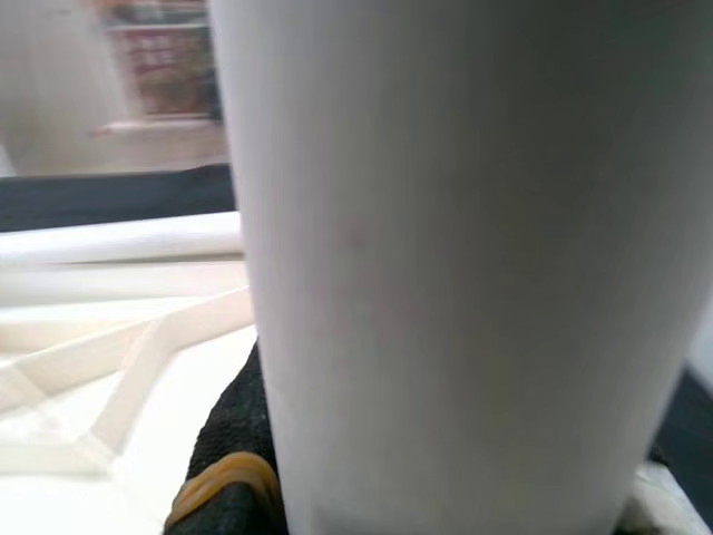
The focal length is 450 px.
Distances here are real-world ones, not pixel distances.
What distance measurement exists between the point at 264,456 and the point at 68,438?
0.251 m

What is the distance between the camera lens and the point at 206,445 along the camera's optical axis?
69 mm

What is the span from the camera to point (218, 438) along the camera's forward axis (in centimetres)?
6.9

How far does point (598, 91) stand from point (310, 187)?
2.8 cm

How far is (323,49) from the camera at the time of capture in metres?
0.041

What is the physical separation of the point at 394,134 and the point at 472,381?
0.029 m

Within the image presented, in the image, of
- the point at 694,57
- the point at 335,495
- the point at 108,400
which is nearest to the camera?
the point at 694,57

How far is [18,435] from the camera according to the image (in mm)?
259

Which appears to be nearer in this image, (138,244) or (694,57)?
(694,57)

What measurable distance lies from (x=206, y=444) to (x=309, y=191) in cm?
4.6

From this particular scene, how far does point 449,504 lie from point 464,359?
0.024m

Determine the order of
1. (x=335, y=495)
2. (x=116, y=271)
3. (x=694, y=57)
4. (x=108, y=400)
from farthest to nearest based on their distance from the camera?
(x=116, y=271)
(x=108, y=400)
(x=335, y=495)
(x=694, y=57)

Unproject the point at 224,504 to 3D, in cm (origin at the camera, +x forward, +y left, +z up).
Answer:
(6.2, 1.9, -3.4)

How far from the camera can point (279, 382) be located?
0.061 m

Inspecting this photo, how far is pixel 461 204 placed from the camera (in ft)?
0.142

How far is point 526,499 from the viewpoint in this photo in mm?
60

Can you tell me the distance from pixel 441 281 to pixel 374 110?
1.8cm

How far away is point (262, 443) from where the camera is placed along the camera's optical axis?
0.070 m

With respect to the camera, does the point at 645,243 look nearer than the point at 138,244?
Yes

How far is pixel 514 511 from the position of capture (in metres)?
0.061

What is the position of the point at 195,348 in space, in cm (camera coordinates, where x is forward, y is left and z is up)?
(31.2, 11.4, -6.1)

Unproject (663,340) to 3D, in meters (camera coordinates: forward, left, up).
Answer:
(0.053, -0.036, -0.009)

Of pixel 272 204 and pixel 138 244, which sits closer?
pixel 272 204
